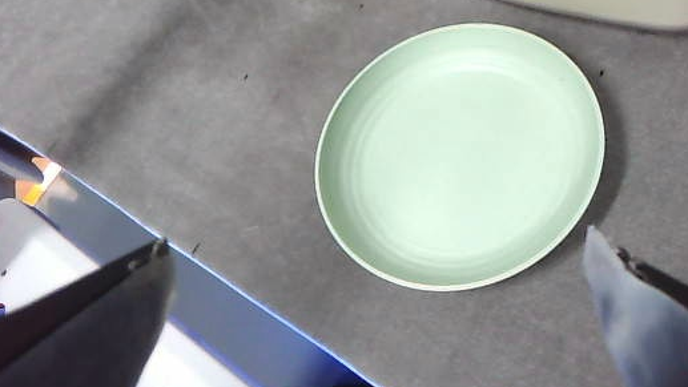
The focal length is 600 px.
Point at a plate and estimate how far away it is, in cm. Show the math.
Location: (462, 156)
Edge pixels: (316, 157), (603, 157)
Apparent size = 603 - 316 = 287 px
Actual size ≈ 19.7 cm
Depth = focal length × actual size / apparent size = 600 × 19.7 / 287 = 41.2 cm
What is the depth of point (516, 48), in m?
0.443
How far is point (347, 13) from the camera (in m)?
0.528
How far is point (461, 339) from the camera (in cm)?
37.2
